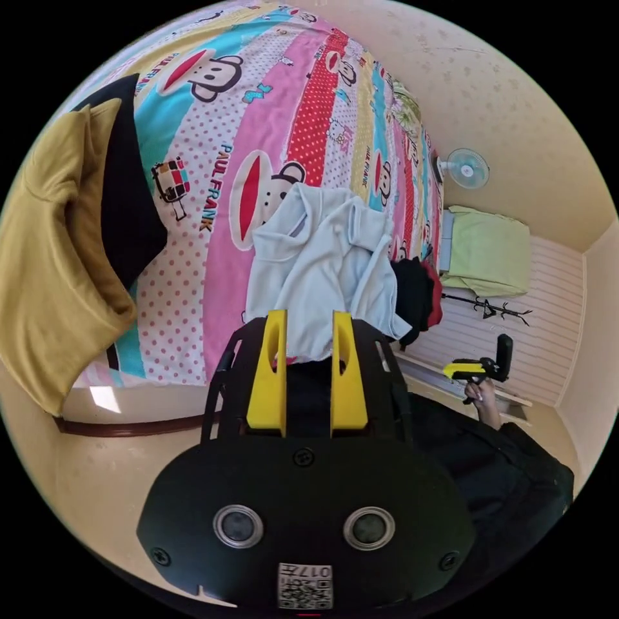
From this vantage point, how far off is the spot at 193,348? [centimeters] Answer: Estimated at 25.5 centimeters.
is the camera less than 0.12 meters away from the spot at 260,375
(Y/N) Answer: Y
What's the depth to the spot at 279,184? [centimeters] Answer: Close to 29.0 centimeters.
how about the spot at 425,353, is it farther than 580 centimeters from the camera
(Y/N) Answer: N
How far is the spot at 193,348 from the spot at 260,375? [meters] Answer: Close to 0.247 meters.
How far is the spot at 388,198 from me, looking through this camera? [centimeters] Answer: Its depth is about 56.7 centimeters.
